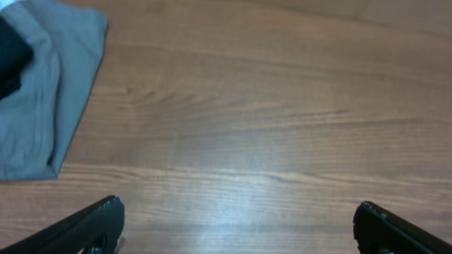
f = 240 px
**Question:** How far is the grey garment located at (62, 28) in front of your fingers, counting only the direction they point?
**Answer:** 31.3cm

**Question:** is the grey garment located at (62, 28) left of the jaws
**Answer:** Yes

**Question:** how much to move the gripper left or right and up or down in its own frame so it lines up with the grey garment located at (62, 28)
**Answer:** Left 26.5cm, up 4.1cm

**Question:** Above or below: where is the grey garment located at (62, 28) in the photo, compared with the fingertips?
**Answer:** Above

